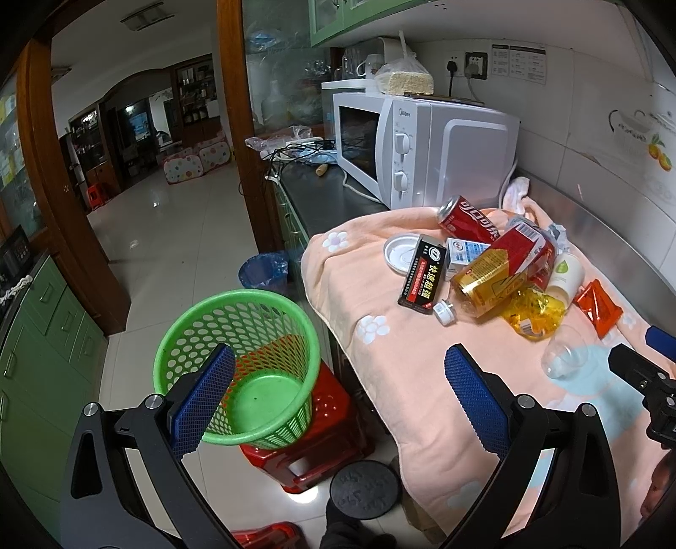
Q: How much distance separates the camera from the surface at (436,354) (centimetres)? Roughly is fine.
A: 29
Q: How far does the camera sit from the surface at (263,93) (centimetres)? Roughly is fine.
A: 91
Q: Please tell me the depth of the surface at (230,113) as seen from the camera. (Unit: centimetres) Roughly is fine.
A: 85
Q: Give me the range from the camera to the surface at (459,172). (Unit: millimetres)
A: 436
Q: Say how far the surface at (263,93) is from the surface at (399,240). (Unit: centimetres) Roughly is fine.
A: 97
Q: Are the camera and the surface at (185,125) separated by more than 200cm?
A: Yes
